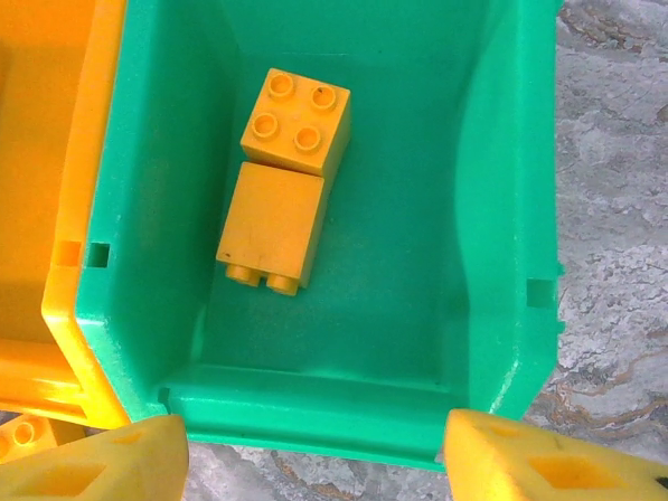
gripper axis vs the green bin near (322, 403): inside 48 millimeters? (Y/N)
Y
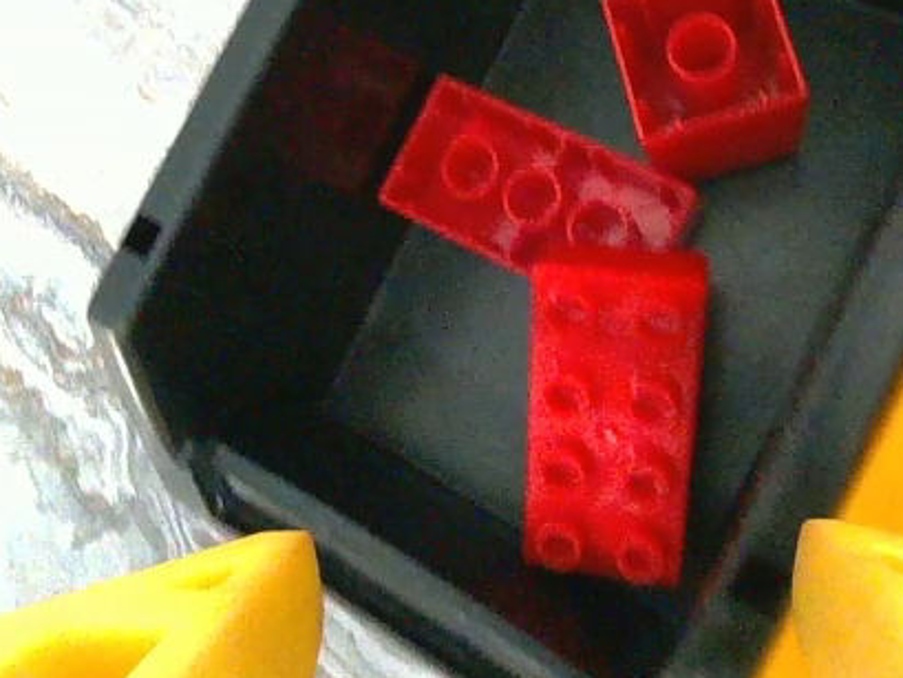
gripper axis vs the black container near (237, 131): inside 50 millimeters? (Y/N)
N
